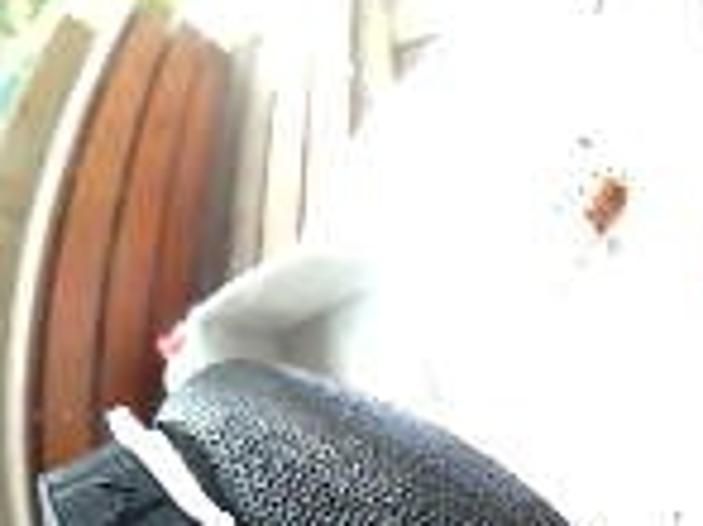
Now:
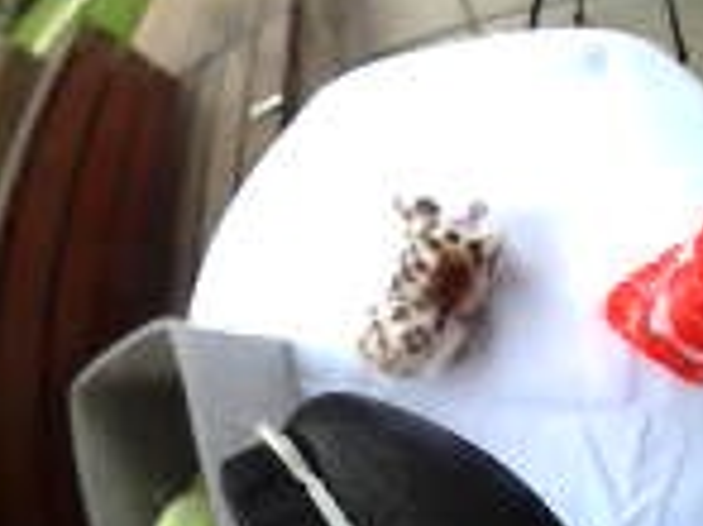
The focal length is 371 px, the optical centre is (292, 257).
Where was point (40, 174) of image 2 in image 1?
[100, 134]
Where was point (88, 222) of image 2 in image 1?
[148, 184]
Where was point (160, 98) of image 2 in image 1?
[215, 67]
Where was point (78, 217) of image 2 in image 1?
[138, 179]
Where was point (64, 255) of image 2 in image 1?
[124, 216]
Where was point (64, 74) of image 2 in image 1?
[122, 39]
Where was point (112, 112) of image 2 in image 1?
[169, 78]
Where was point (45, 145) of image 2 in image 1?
[105, 106]
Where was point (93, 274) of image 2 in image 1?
[152, 236]
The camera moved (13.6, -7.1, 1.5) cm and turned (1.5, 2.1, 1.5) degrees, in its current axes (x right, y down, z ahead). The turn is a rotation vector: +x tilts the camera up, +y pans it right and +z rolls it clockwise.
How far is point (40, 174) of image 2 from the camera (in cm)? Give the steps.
In image 1: (100, 134)
Lens distortion: too large to triangulate
Estimated depth ≈ 91.7 cm
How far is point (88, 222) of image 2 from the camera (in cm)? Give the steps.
In image 1: (148, 184)
Lens distortion: too large to triangulate
Estimated depth ≈ 99.6 cm
